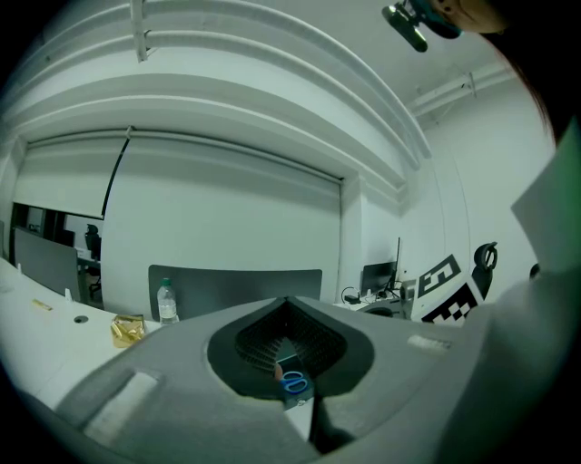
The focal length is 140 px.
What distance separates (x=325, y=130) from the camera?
935 millimetres

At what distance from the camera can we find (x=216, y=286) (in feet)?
1.64

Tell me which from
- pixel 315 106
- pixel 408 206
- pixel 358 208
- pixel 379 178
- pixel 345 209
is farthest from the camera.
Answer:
pixel 408 206

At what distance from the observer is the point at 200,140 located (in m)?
0.71

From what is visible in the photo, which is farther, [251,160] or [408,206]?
[408,206]

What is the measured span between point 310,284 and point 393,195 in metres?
1.67

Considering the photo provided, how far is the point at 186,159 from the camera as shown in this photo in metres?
0.70

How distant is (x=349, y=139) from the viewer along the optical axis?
985 millimetres

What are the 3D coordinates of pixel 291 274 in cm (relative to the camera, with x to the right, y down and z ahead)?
(1.6, 21.8, 65.7)

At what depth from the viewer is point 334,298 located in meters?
1.12

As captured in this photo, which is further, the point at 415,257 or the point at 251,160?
the point at 415,257

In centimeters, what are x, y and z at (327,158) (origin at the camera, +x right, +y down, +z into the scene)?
(30.3, -56.6, 97.8)

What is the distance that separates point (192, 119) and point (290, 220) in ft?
3.07

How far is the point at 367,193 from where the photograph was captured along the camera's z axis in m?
1.18

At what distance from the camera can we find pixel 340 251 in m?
1.18

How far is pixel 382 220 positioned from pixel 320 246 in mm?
811

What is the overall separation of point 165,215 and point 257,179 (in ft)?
2.04
